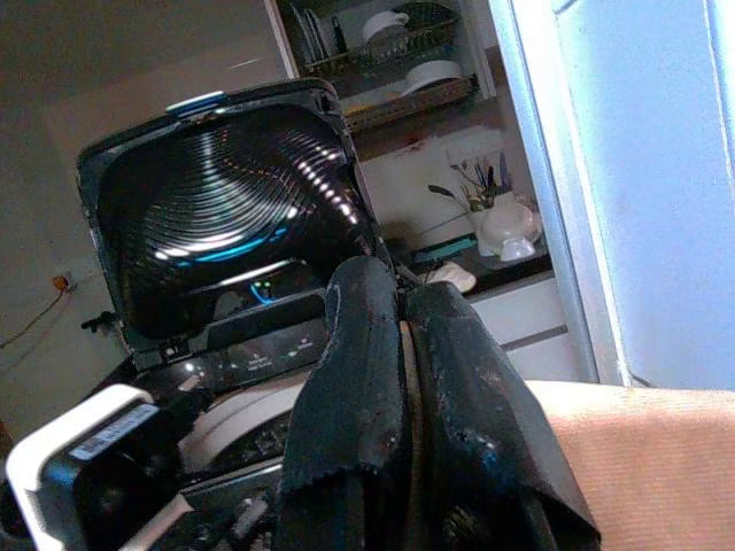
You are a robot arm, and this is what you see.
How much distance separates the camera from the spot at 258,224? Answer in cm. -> About 74 cm.
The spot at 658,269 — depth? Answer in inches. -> 11 in or so.
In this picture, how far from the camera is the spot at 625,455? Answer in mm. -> The camera is 99 mm from the spot at 625,455.
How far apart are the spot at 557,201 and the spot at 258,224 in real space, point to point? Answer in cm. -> I'd say 50 cm.
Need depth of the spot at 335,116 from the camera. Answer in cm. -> Roughly 75 cm.
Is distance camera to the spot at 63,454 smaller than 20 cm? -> Yes
